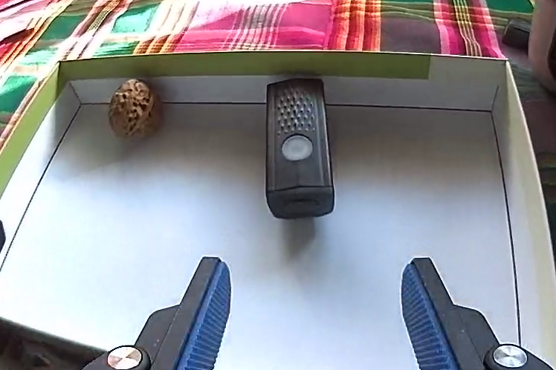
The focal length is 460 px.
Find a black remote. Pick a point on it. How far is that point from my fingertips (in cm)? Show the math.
Where the fingertips would meet: pixel (316, 280), depth: about 12.9 cm
Black remote: pixel (300, 190), depth: about 17.6 cm
Ahead = object depth - fingertip depth = 17.6 - 12.9 = 4.7 cm
Right of the fingertips: about -0.6 cm
Down from the fingertips: about -2.3 cm
Distance = sqrt(ahead^2 + right^2 + down^2) = sqrt(4.7^2 + (-0.6)^2 + (-2.3)^2) = 5.3 cm
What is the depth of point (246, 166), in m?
0.211
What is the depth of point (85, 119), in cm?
24.2
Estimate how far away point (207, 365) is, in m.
0.091
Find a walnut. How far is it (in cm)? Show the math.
Location: (135, 110)
Opposite edges: (134, 79), (134, 137)
Size in pixels = 137 - 79 = 58 px
Physical size: about 2.8 cm
Depth = focal length * physical size / size in pixels = 460 * 2.8 / 58 = 22.2 cm
